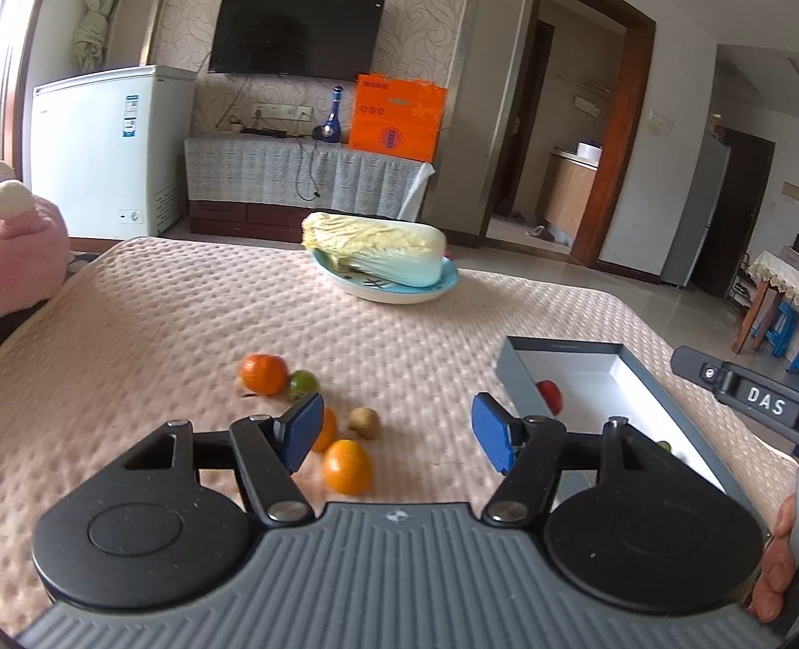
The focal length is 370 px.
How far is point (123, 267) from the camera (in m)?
0.41
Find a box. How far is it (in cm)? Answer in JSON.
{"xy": [398, 116], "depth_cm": 152.8}
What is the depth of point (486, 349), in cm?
41.4
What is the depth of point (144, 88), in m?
1.09
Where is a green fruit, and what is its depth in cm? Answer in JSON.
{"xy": [298, 379], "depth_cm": 28.1}
